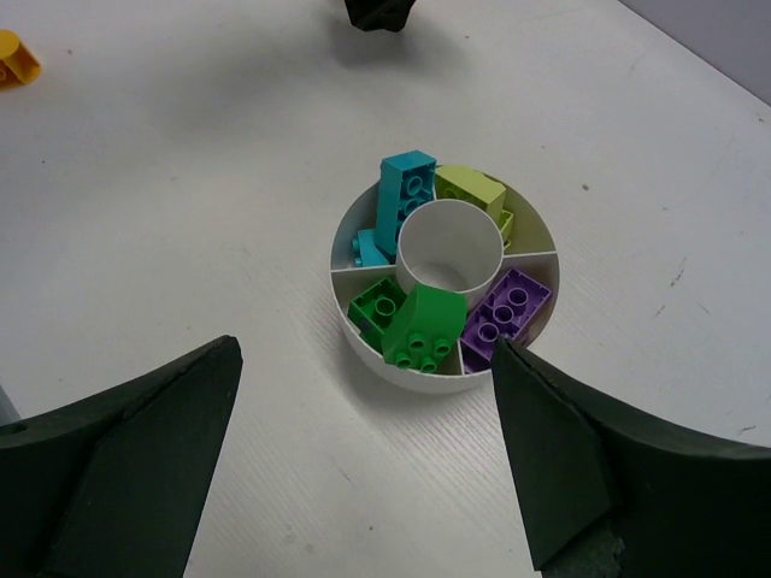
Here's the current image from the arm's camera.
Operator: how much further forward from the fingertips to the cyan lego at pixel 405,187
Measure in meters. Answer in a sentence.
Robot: The forward offset of the cyan lego at pixel 405,187 from the gripper's fingertips along the approach axis is 0.166 m.
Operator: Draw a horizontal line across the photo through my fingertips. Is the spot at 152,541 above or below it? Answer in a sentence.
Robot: In the photo, the spot at 152,541 is below the fingertips.
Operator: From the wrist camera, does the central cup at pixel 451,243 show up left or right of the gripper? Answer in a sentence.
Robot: To grasp the central cup at pixel 451,243, the jaws have to slide right.
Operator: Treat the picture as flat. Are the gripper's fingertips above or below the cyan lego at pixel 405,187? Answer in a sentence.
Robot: The gripper's fingertips appear below the cyan lego at pixel 405,187 in the picture.
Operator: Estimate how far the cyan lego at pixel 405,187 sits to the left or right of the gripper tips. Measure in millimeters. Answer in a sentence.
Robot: To be in line with the cyan lego at pixel 405,187, the fingertips should slide 18 mm to the right.
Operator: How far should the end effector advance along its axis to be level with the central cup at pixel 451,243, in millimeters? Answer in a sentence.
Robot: Counting only the direction the gripper points, the central cup at pixel 451,243 is ahead of the jaw tips by 134 mm.
